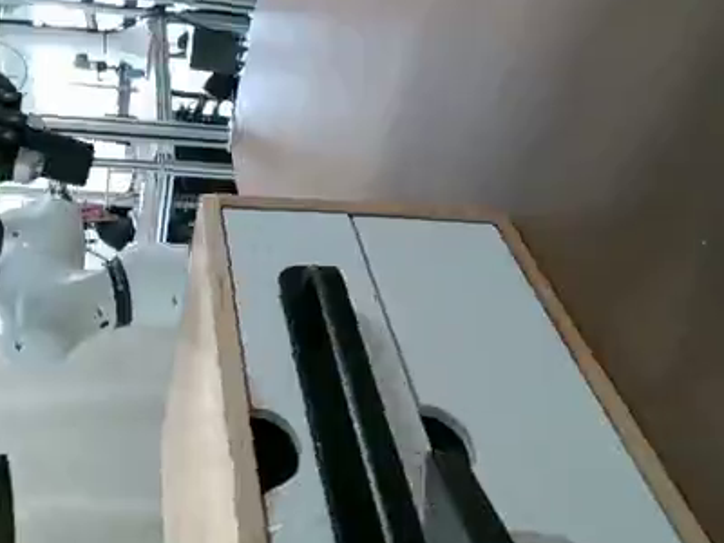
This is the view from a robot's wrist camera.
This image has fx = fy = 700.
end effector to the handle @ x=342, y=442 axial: 13 cm
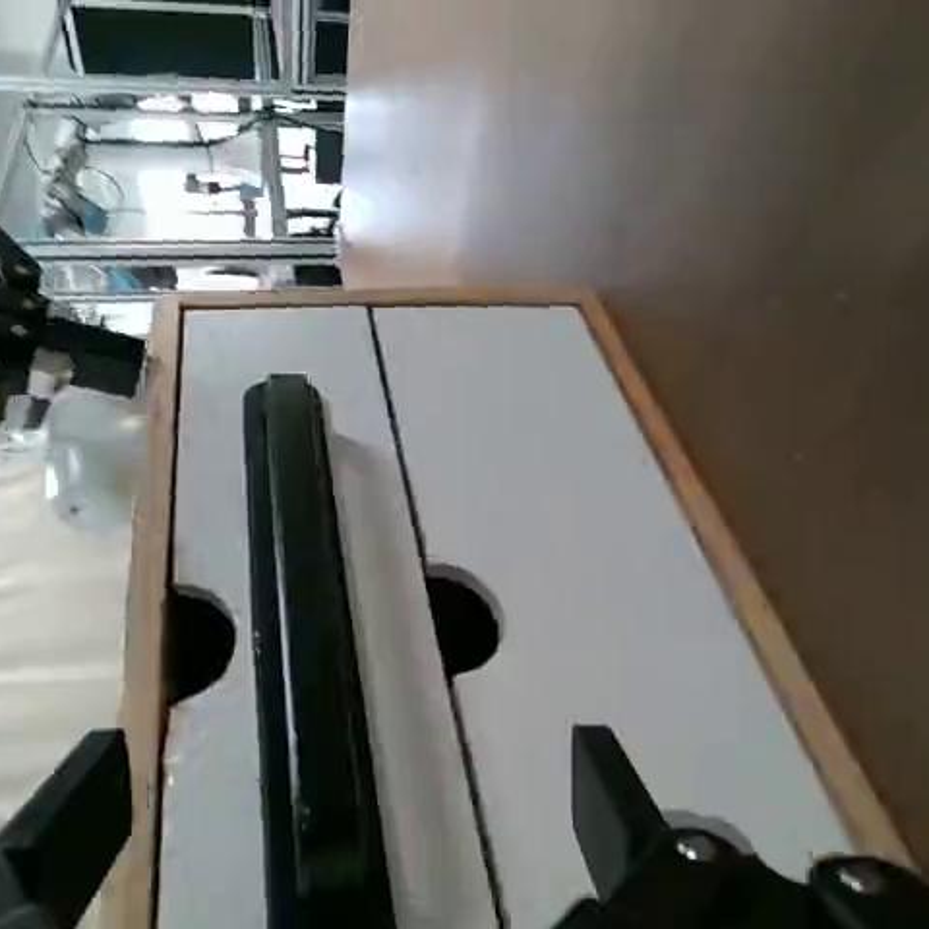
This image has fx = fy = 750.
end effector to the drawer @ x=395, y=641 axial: 7 cm
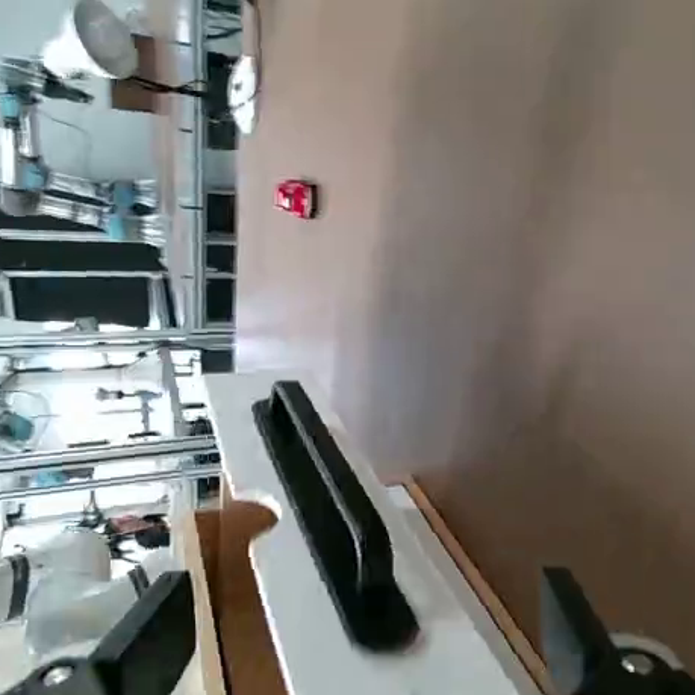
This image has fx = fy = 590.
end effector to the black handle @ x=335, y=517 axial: 12 cm
